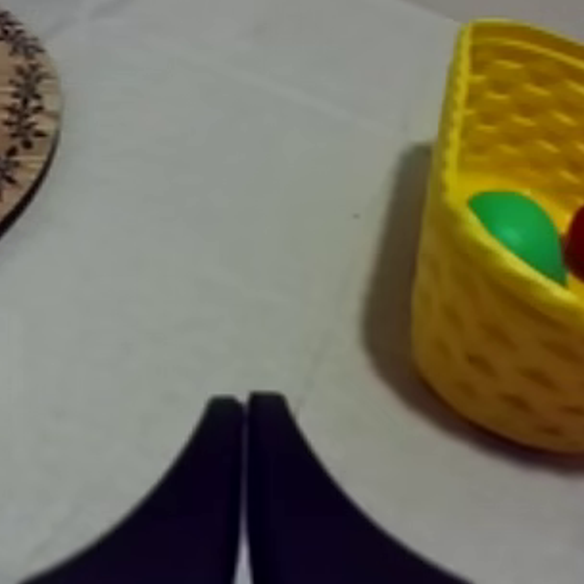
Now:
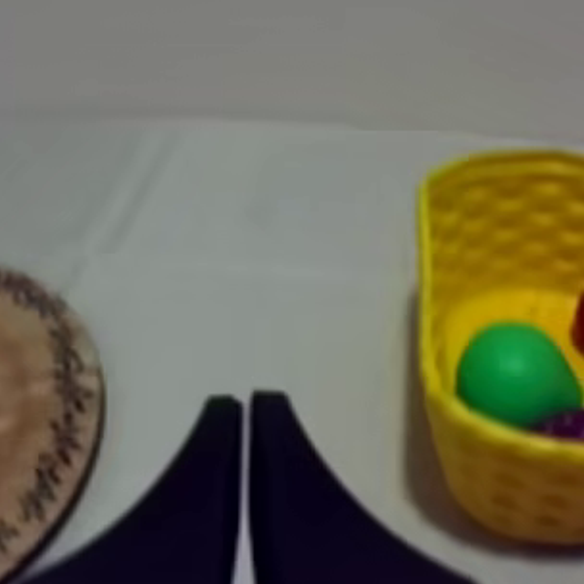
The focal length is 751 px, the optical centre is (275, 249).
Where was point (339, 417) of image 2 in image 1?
[303, 241]
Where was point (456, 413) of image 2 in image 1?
[471, 231]
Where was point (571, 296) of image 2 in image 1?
[565, 209]
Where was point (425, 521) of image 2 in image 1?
[374, 371]
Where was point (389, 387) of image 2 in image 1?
[363, 228]
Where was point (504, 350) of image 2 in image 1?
[505, 218]
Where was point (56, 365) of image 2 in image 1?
[13, 100]
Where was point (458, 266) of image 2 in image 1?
[467, 133]
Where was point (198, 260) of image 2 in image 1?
[192, 52]
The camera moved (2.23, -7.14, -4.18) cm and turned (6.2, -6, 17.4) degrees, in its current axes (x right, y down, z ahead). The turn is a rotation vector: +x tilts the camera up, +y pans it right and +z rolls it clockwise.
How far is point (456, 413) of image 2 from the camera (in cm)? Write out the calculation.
Same point in image 1: (471, 231)
Lens distortion: too large to triangulate
Estimated depth ≈ 29.6 cm
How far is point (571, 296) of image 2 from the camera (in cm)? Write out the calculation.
Same point in image 1: (565, 209)
Lens distortion: too large to triangulate
Estimated depth ≈ 48.1 cm
